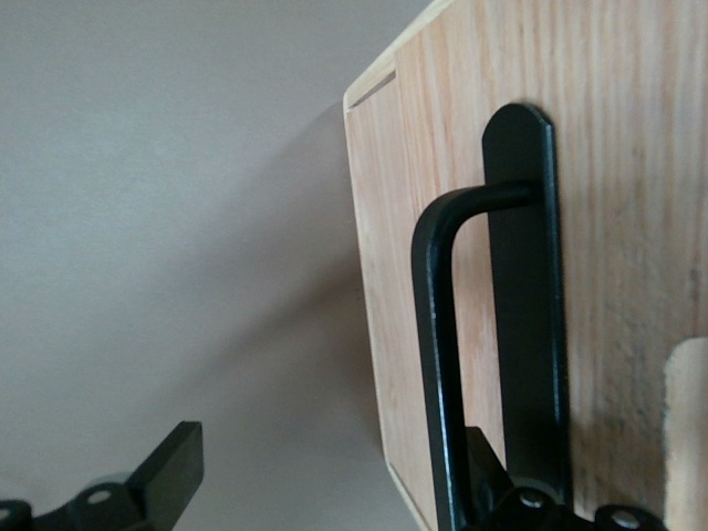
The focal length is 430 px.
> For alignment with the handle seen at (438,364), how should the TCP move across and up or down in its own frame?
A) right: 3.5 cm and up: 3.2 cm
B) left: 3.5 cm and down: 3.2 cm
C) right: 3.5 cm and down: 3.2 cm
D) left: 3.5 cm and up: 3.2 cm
A
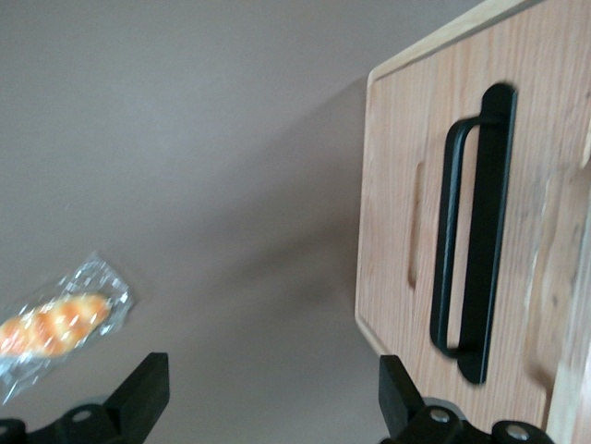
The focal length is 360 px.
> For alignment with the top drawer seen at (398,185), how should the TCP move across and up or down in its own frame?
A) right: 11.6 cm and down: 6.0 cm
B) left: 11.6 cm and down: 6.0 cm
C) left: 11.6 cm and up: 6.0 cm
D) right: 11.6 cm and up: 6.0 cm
D
